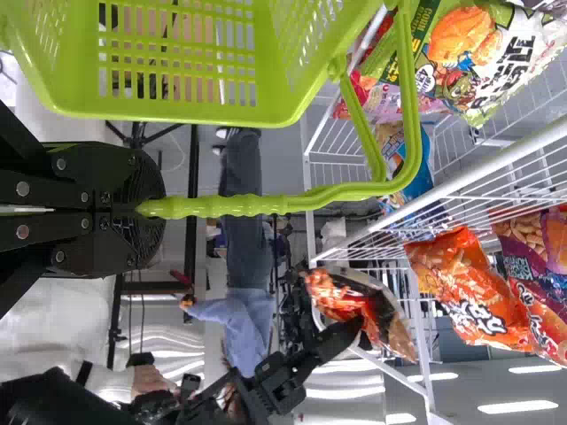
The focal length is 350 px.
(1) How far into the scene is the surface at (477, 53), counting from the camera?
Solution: It's 0.437 m away.
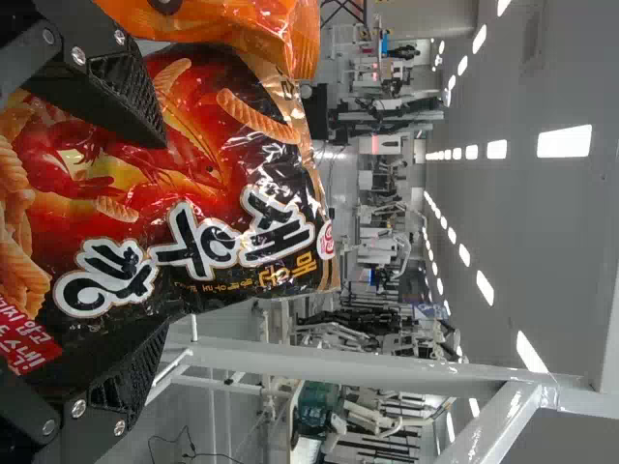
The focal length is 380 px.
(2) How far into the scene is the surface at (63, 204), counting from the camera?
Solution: It's 0.167 m away.
